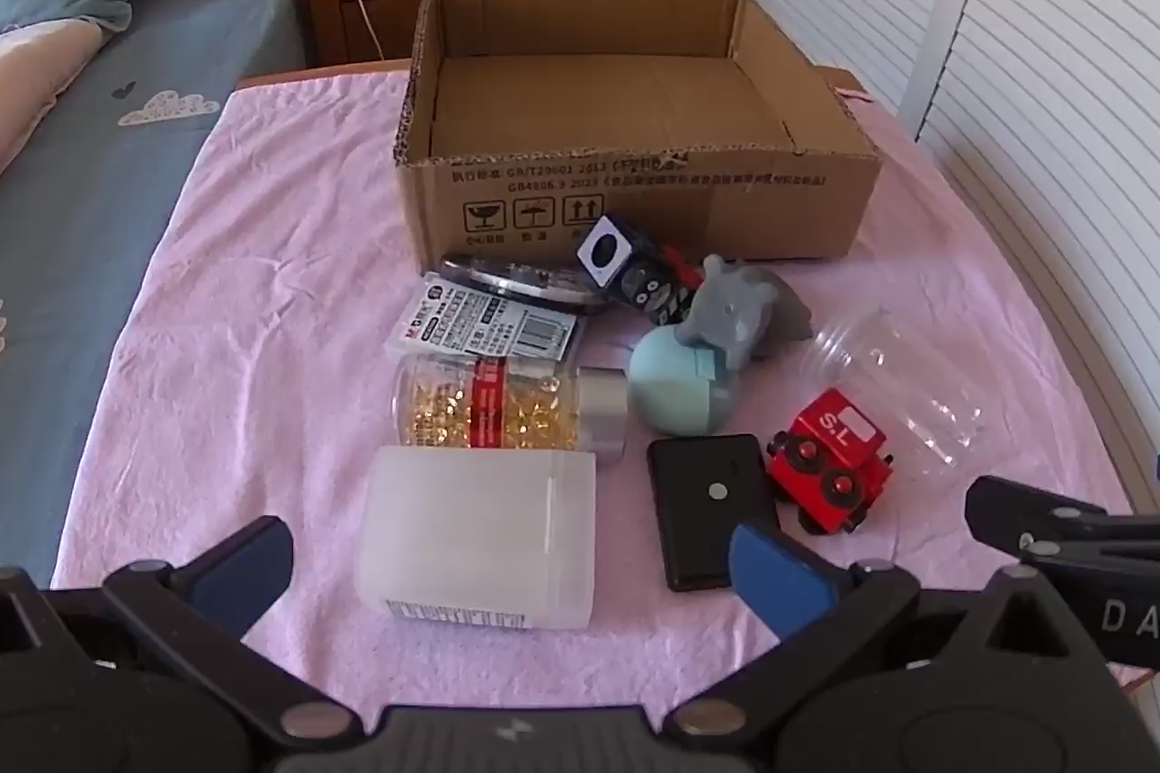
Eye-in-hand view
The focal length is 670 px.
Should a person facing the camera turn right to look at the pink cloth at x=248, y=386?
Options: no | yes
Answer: yes
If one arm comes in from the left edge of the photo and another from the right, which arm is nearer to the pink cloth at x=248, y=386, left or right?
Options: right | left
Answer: left
